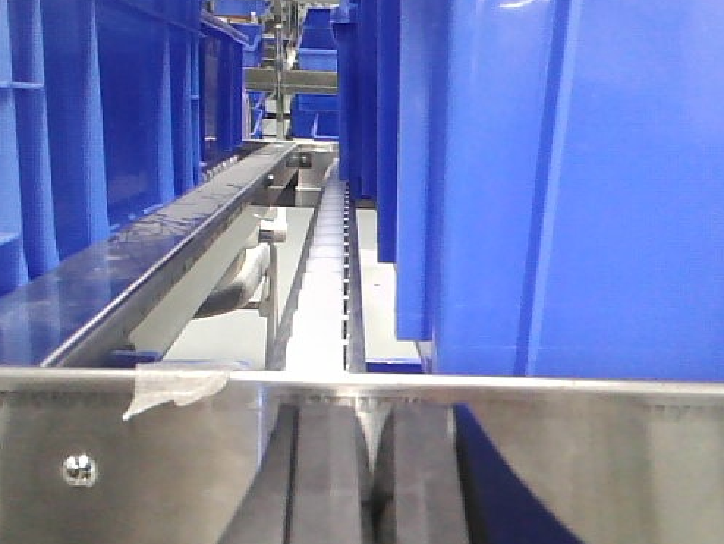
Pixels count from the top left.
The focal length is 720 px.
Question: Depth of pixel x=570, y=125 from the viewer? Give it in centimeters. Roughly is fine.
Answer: 20 centimeters.

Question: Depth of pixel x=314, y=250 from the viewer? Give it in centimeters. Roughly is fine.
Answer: 48 centimeters.

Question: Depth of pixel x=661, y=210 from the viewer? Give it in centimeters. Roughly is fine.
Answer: 20 centimeters.

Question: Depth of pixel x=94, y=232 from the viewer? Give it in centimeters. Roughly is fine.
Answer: 36 centimeters.

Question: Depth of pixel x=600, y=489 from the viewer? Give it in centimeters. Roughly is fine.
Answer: 20 centimeters.

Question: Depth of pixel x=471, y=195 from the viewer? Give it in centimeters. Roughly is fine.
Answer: 20 centimeters.

